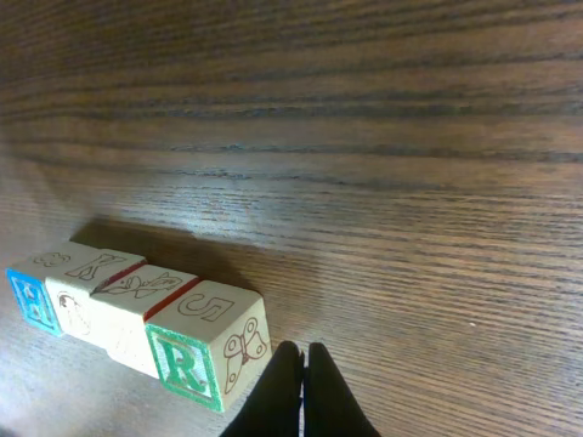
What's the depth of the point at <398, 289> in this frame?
115 millimeters or so.
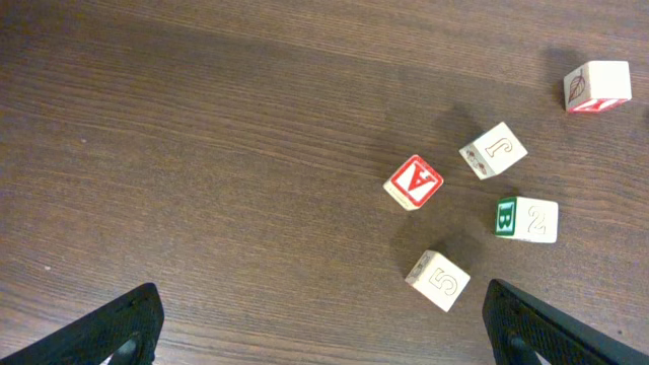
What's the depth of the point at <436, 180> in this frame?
243 millimeters or so.
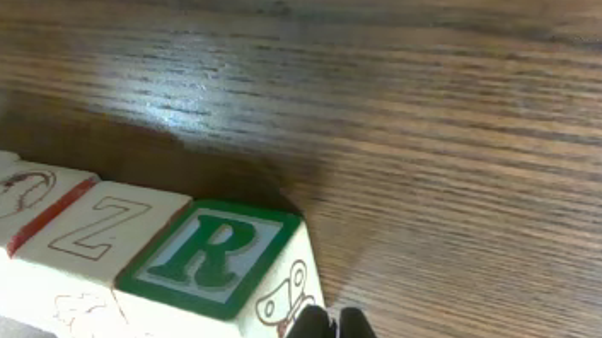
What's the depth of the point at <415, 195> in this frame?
102 millimeters or so.
